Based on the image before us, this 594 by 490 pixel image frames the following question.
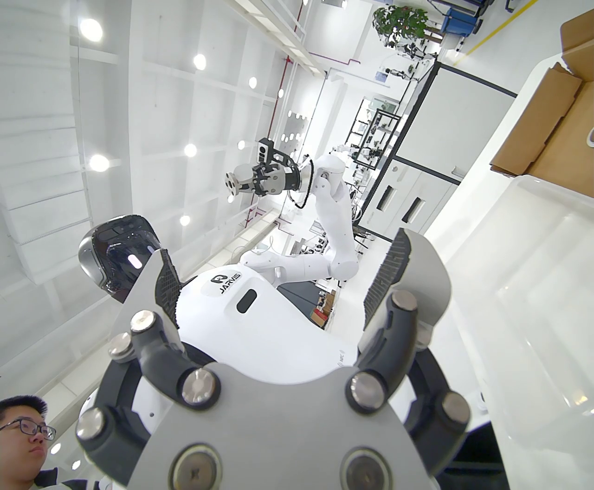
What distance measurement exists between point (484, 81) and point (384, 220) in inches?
25.28

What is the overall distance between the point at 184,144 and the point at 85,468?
6374 millimetres

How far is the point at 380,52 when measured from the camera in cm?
507.9

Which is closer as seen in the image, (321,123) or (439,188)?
(439,188)

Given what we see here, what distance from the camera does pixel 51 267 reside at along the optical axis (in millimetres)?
3682

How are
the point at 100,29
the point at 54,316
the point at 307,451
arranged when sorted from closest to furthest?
the point at 307,451, the point at 100,29, the point at 54,316

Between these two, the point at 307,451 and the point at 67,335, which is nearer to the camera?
the point at 307,451

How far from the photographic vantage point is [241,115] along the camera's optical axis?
18.233 feet

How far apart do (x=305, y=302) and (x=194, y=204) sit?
3522 mm

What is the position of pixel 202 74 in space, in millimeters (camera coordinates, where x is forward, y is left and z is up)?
(4230, 1600, 3144)

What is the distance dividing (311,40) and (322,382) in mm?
7671

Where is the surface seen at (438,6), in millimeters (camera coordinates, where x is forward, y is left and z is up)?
(3287, -2574, 3841)

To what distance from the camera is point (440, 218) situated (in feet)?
2.433

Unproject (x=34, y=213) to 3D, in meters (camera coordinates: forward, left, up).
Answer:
(3.135, 3.697, 0.359)

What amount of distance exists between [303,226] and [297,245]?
2.066 ft

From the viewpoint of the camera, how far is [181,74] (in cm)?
383.4

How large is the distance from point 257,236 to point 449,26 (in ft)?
20.887

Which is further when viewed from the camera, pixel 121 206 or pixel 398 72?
pixel 398 72

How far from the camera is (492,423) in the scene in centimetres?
26.7

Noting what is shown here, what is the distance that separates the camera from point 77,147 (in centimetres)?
323.2

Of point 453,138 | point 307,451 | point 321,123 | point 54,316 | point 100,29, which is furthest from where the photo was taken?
point 321,123

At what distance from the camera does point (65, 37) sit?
2451 millimetres

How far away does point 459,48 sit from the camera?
3766 mm
